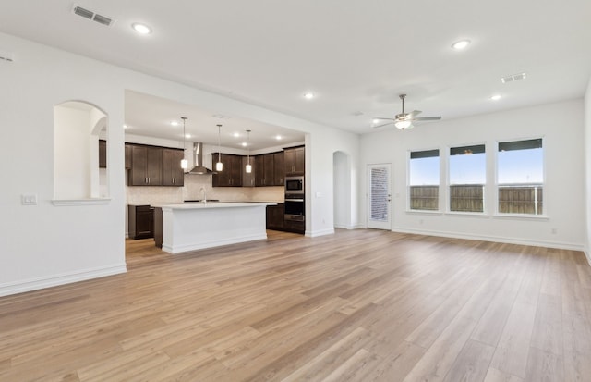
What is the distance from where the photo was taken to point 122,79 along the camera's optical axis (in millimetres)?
4129

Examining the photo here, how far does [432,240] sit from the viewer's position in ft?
22.7

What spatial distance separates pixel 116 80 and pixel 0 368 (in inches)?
143

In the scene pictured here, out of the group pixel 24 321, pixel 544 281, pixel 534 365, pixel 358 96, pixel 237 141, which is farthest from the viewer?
pixel 237 141

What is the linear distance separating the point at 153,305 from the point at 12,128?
2739mm

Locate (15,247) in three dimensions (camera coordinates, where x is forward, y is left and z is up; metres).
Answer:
(3.30, 3.35, -0.67)

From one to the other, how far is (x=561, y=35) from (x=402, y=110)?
114 inches

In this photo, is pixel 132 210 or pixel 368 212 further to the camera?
pixel 368 212

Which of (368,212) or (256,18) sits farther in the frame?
(368,212)

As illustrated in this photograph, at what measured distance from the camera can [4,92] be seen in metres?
3.25

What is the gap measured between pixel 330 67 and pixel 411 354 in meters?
3.76

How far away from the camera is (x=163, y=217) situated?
5949mm

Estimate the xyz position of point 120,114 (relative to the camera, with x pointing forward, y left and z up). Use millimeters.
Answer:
(4102, 2599, 1139)

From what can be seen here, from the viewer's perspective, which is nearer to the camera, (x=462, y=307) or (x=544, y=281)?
(x=462, y=307)

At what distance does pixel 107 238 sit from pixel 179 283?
1.33 metres

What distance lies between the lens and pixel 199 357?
2043 mm

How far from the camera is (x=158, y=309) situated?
288 cm

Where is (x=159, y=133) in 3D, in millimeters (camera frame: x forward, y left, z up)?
(7848, 3871, 1627)

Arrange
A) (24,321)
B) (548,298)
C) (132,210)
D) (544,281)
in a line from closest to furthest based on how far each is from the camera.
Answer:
(24,321) → (548,298) → (544,281) → (132,210)

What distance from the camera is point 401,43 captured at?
350cm

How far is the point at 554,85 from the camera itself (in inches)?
194

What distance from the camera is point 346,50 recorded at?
3674 millimetres

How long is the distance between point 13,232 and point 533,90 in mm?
8361
